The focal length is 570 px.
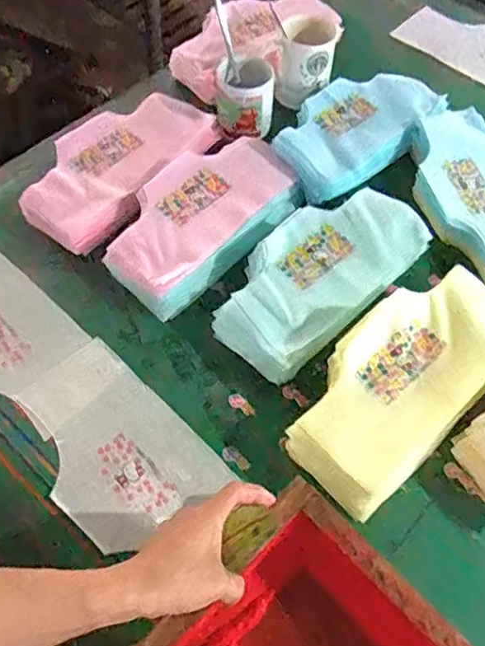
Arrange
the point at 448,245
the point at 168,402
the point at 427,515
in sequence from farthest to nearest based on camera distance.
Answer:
the point at 448,245 > the point at 168,402 > the point at 427,515

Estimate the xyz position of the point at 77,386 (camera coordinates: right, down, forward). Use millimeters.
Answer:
(-190, 74, 663)

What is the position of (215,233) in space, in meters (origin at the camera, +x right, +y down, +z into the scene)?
(-0.035, -0.116, 0.740)

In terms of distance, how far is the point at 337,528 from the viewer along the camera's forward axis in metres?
0.527

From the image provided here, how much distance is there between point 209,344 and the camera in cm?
70.2

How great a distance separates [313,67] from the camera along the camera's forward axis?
0.861 meters

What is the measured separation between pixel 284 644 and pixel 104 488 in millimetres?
238

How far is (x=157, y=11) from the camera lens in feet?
7.955

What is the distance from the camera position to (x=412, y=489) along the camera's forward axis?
0.610 m

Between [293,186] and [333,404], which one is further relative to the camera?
[293,186]

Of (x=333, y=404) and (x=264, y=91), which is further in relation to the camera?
(x=264, y=91)

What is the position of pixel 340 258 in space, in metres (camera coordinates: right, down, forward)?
(0.123, -0.082, 0.719)

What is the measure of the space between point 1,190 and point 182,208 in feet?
0.877

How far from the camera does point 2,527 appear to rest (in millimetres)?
589

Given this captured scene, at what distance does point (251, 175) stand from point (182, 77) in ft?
0.958

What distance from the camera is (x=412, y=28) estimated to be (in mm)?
1034

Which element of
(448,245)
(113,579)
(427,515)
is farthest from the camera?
(448,245)

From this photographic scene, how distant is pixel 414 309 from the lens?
637mm

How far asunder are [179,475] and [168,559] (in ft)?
0.537

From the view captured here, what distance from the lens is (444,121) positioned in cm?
84.2

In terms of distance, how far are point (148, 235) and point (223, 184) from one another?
13.1 cm

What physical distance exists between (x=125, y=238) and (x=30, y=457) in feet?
0.941

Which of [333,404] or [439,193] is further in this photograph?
[439,193]
